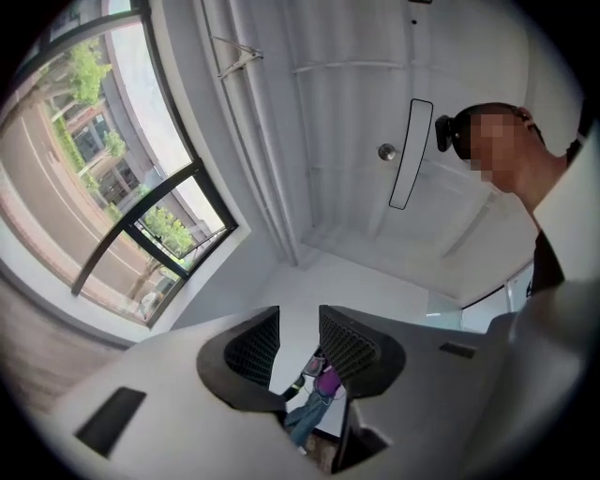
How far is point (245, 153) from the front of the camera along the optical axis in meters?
1.046

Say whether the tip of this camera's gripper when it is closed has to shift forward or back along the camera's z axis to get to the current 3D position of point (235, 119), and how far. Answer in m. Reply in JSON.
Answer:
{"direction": "forward", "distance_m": 0.699}

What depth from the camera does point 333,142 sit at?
165.5cm

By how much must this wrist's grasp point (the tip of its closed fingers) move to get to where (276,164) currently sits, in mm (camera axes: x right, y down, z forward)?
(-187, -610, 871)

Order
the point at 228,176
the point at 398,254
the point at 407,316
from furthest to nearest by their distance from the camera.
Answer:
the point at 398,254, the point at 407,316, the point at 228,176

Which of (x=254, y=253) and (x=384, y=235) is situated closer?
(x=254, y=253)

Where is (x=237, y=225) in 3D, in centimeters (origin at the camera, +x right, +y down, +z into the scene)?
(-77.9, -16.7, 168.2)

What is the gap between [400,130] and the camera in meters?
1.162

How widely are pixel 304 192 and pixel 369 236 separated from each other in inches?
57.13

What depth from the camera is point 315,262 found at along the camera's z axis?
230.1 cm

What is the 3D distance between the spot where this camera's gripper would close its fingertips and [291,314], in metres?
1.974

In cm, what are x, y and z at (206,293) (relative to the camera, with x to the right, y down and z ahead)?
(-97.4, 57.8, 127.0)

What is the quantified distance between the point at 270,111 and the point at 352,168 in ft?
4.775

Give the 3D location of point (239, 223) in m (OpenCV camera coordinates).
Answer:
(-0.732, -0.184, 1.631)

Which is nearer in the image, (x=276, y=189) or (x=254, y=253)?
(x=276, y=189)

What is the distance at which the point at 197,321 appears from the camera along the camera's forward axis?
1.225 meters

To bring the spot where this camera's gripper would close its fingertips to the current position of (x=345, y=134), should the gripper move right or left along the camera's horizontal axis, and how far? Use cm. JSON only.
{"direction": "right", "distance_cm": 57.1}

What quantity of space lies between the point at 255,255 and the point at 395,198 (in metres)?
1.807

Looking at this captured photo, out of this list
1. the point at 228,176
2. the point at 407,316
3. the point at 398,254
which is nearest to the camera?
the point at 228,176

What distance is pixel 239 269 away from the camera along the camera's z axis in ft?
5.262

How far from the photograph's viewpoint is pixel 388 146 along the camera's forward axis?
1.138 meters

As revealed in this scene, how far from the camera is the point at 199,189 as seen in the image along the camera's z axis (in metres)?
1.207

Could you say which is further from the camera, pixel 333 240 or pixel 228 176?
pixel 333 240

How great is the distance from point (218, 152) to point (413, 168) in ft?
5.716

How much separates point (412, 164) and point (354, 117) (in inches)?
35.14

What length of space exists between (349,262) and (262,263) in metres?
1.348

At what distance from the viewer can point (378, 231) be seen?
7.904 ft
